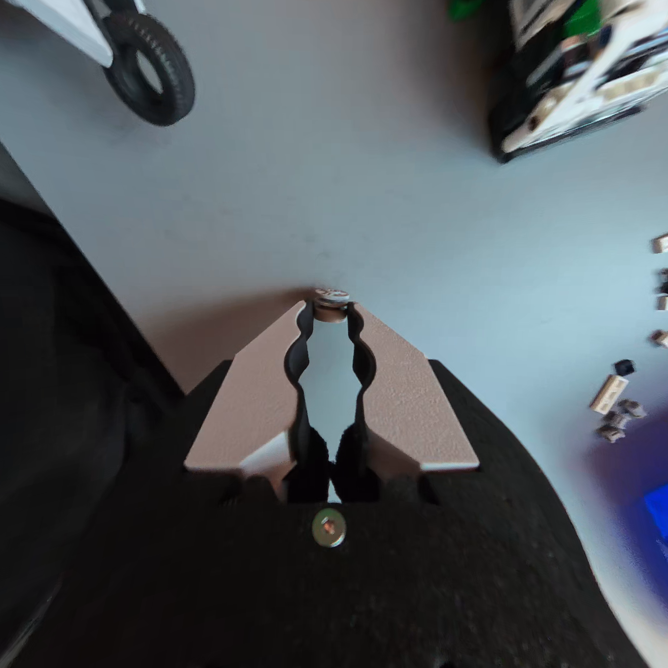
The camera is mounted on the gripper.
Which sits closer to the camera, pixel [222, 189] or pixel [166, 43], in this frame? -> Pixel [166, 43].
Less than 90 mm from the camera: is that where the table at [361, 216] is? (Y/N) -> N.
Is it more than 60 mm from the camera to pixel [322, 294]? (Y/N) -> Y.
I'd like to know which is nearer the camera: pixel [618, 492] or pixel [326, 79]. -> Pixel [326, 79].
